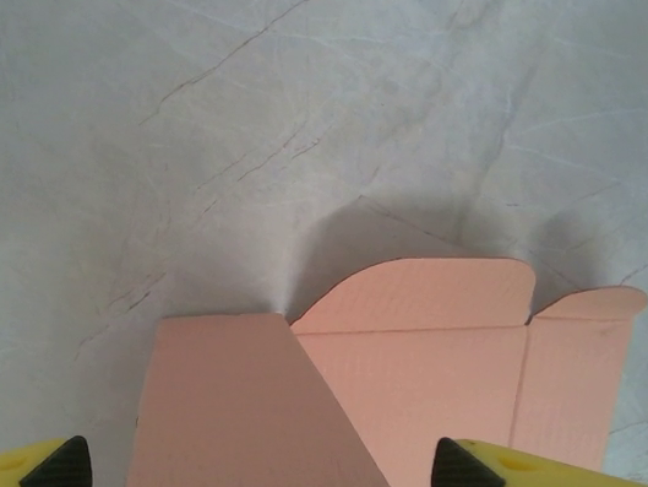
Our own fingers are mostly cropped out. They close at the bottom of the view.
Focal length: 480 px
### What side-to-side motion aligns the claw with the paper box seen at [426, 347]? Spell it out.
Right six centimetres.

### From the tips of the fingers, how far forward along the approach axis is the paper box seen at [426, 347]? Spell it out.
Eight centimetres.

